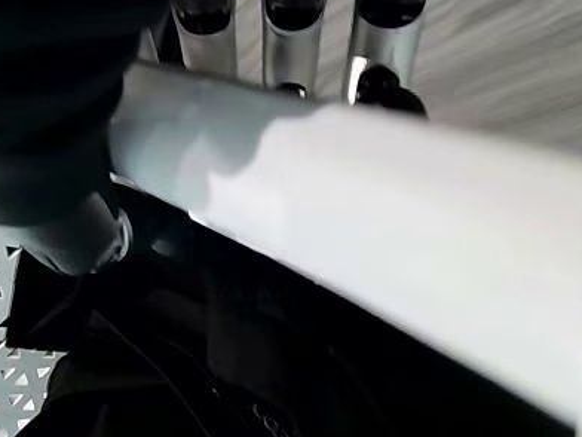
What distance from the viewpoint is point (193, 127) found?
0.089 metres

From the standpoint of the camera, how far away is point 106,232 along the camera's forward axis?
0.260ft

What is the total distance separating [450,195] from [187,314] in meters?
0.093

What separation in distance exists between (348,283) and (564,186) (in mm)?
32

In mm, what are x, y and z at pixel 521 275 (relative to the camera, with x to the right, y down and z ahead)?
(29, 7, 64)

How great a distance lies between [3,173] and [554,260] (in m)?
0.069

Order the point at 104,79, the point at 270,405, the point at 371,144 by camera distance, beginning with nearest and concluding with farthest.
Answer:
the point at 104,79
the point at 371,144
the point at 270,405

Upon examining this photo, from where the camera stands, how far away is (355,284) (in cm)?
7.6

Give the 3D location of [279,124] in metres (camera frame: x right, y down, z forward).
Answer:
(-0.002, -0.016, 0.082)

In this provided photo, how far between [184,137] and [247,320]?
0.053 metres

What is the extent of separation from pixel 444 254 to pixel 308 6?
0.075 meters

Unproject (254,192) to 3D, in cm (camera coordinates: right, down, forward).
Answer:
(-0.6, -0.5, 8.1)

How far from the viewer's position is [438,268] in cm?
6.8

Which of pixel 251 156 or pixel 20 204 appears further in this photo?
pixel 251 156

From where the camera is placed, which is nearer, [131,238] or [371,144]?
[371,144]

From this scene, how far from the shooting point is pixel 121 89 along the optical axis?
0.060 m

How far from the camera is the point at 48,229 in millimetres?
68

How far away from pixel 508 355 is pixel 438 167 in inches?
1.09

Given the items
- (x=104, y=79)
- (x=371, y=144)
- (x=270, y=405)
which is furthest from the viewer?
(x=270, y=405)

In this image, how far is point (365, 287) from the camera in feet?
0.247

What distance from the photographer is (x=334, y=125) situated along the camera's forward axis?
0.080 meters

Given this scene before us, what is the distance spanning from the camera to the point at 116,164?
0.099 m
